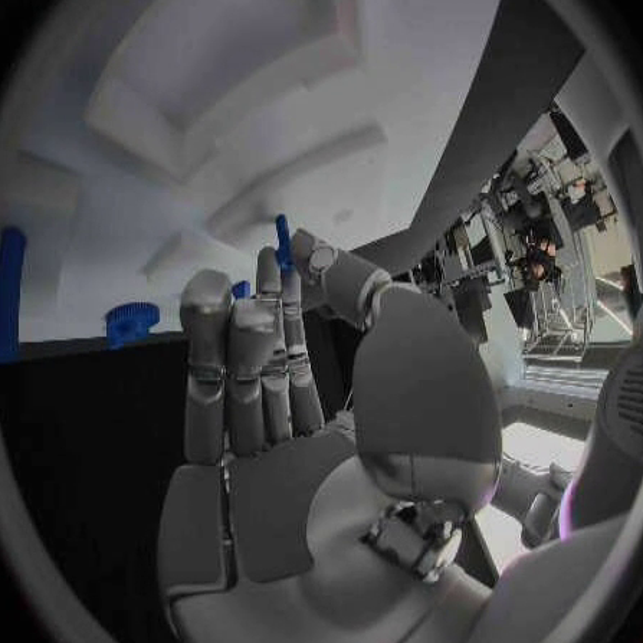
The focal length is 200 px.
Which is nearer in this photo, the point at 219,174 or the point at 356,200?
the point at 219,174

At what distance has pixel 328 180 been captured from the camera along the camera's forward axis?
0.108 metres

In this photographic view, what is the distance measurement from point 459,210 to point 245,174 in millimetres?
279

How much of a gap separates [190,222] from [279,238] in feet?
0.188

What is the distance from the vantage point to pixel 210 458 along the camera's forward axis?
6.9cm

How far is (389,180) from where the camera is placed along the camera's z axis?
12.9 cm

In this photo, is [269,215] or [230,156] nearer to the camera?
[230,156]

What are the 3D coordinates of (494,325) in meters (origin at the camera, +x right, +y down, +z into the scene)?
(2.912, 0.056, 2.484)

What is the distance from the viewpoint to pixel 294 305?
0.129 metres

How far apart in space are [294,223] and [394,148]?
84 mm

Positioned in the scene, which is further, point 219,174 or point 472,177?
point 472,177

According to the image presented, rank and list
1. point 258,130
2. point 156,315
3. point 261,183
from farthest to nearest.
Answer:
point 156,315 → point 261,183 → point 258,130

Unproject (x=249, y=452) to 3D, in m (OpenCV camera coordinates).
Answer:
(-0.034, 0.049, 0.080)

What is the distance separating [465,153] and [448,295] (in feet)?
3.876

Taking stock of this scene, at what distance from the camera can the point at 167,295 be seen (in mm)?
166

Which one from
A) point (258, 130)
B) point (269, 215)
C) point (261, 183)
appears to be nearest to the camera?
point (258, 130)

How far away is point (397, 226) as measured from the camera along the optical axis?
0.737ft

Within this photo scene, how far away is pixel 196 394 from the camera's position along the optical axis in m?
0.070

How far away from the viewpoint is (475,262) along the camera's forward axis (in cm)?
129.6

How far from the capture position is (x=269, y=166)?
0.279 feet

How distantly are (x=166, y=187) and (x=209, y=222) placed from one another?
0.124 feet

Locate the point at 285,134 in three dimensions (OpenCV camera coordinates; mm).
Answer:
(-17, -68, 72)

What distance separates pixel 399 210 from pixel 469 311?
4.208ft
